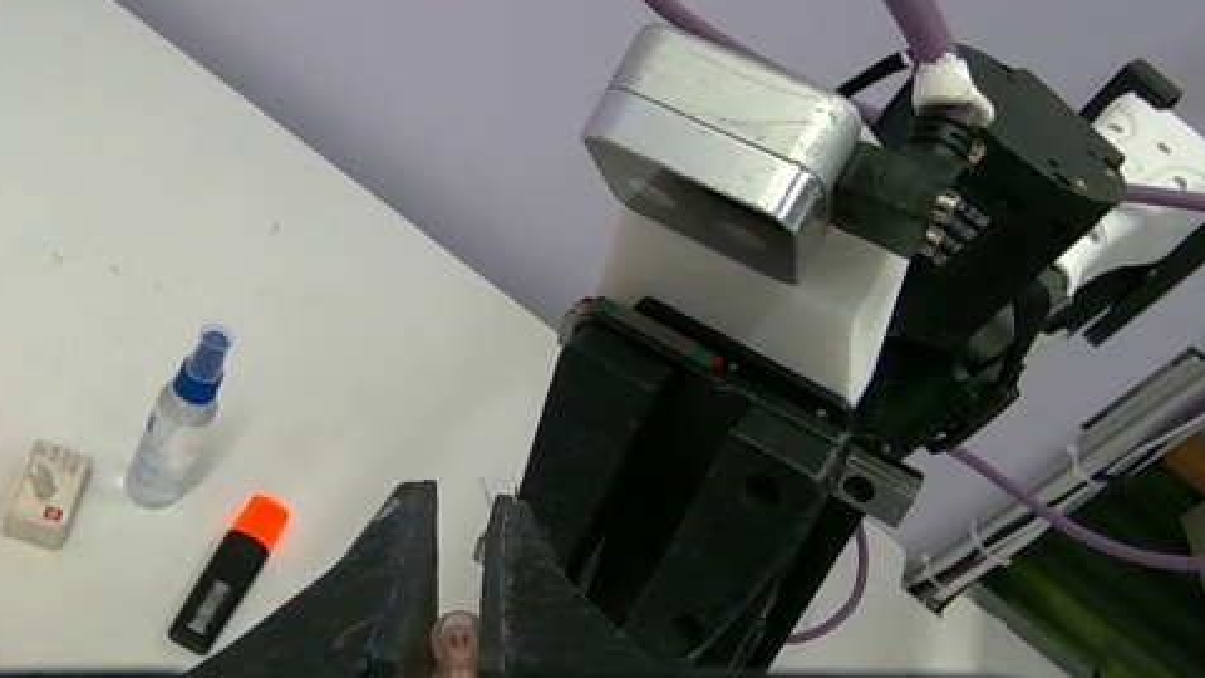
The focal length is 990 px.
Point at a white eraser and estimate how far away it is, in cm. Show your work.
Location: (56, 473)
Edges: (31, 541), (64, 449)
Apparent size = sqrt((64 - 31)^2 + (541 - 449)^2) = 98 px
True size: about 5.4 cm
Depth = focal length * true size / apparent size = 990 * 5.4 / 98 = 54.6 cm
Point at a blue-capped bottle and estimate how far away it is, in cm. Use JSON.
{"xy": [189, 403], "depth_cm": 50.7}
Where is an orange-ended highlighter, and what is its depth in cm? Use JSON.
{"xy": [249, 541], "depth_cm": 56.1}
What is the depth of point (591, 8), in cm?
76.9
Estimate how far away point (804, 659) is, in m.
0.756
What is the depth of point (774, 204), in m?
0.155
